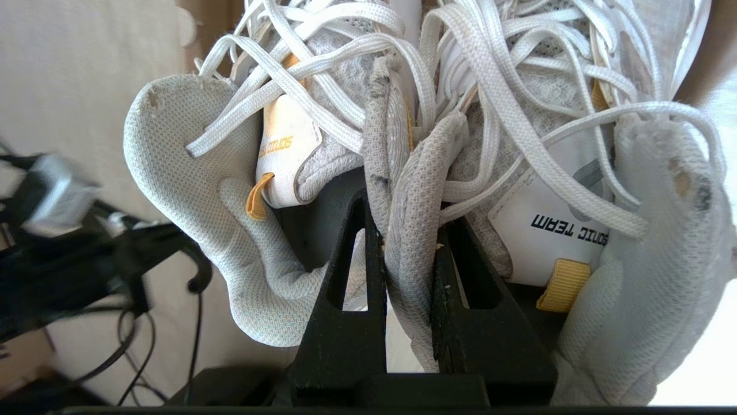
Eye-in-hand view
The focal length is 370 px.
Roughly how far is the point at (x=183, y=372) from the point at (x=204, y=41) in the actual scene?
About 0.731 meters, straight-line.
Estimate the camera's range to the point at (x=183, y=372).
Depth: 0.827 meters.
distance camera the point at (x=204, y=41)
0.410 meters.
